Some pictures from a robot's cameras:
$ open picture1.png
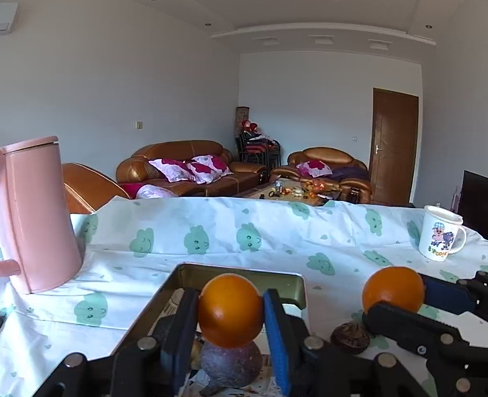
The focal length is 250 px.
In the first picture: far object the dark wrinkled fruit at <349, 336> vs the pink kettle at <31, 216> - the pink kettle
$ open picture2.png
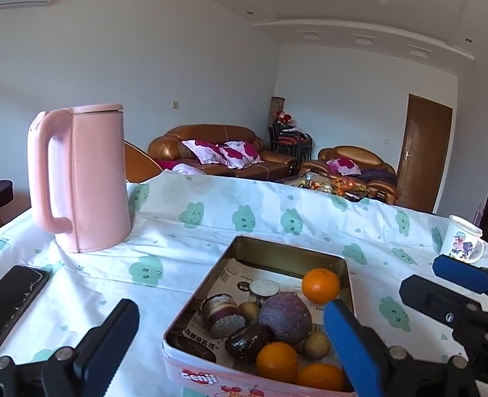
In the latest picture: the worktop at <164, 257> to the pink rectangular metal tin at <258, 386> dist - 0.23 meters
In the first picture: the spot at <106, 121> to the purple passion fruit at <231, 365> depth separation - 2.14 meters
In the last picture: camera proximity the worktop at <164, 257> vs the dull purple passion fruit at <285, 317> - the dull purple passion fruit
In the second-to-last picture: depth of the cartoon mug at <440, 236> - 0.38 meters
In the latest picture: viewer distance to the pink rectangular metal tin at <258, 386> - 0.12 meters
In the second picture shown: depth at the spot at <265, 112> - 4.50 meters
